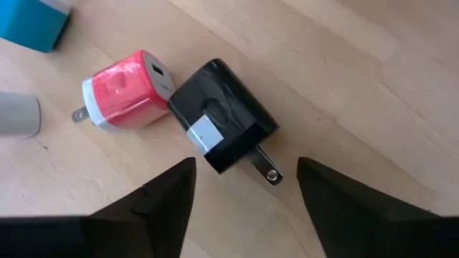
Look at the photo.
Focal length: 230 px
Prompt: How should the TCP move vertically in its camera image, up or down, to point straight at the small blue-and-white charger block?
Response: Up.

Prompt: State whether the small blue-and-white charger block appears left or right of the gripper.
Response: Left.

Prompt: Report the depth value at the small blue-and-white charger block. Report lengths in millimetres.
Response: 128 mm.

